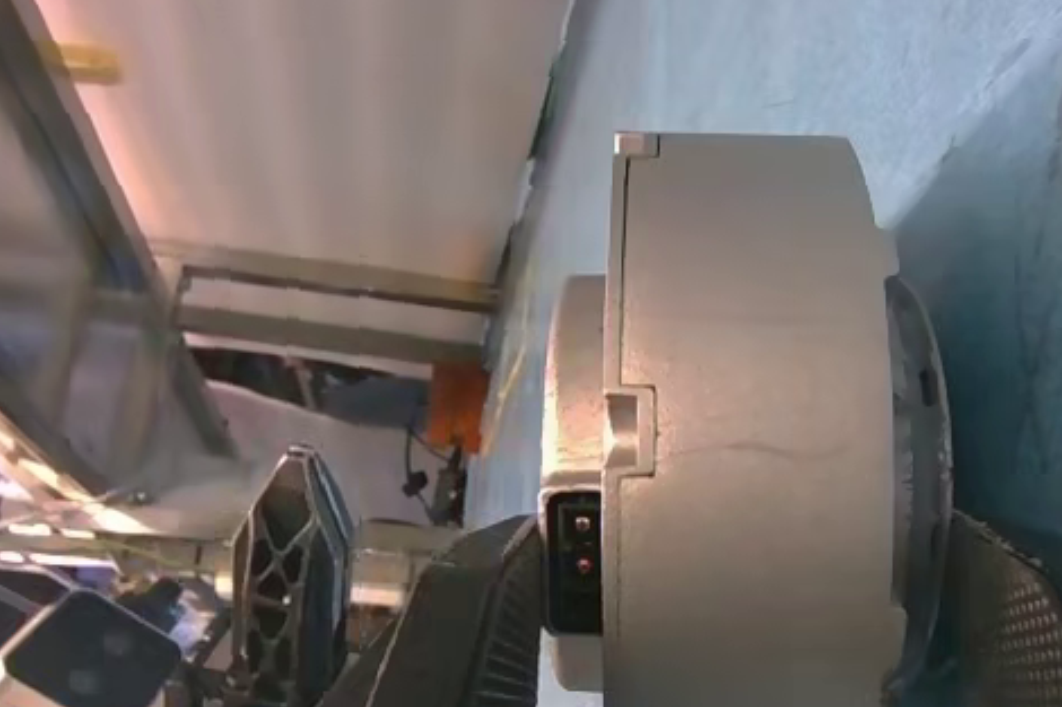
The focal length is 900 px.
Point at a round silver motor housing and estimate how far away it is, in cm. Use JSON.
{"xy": [746, 493], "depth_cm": 8.5}
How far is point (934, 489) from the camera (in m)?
0.099
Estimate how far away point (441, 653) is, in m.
0.072
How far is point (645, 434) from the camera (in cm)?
8.7
